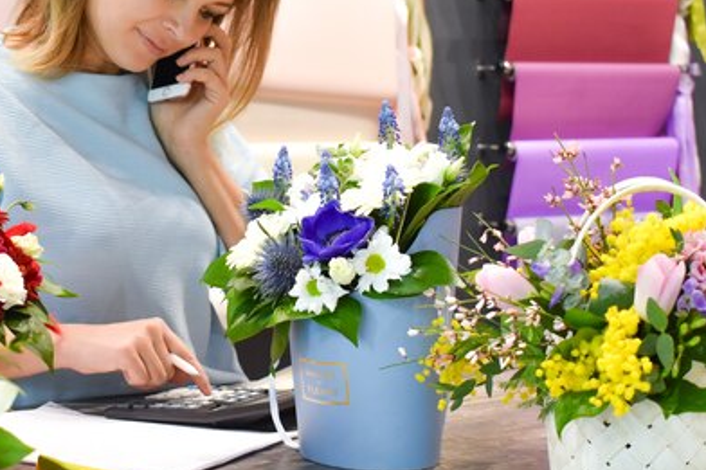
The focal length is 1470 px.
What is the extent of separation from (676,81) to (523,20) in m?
0.56

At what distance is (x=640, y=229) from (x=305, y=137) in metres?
2.19

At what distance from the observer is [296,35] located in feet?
11.7

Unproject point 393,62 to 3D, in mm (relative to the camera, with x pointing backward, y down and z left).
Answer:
(-3651, -431, -101)

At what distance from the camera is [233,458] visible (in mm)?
1687

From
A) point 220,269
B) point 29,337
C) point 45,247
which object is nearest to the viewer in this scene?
point 29,337

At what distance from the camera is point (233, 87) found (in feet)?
8.68

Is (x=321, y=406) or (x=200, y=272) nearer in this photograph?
(x=321, y=406)

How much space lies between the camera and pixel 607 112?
4.17 m

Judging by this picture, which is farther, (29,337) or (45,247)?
(45,247)

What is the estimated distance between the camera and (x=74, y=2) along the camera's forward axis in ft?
7.90

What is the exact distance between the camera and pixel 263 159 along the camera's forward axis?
3455 mm

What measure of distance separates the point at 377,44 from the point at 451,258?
198 centimetres

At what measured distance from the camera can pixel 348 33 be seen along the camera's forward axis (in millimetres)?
3593

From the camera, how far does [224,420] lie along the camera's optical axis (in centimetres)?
183

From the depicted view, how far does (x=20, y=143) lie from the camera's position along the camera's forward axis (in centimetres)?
231

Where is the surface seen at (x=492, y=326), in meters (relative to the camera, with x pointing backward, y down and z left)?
(-1.55, 0.10, -0.15)

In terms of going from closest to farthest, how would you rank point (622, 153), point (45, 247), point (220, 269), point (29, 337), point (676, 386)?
point (29, 337) → point (676, 386) → point (220, 269) → point (45, 247) → point (622, 153)

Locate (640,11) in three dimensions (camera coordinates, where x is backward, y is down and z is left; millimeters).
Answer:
(-4182, -633, -813)

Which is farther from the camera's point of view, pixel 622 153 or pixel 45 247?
pixel 622 153

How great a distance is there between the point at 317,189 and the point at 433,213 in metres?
0.13

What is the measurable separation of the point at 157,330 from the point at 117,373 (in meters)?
0.33

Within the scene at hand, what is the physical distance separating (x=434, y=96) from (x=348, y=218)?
2.44 meters
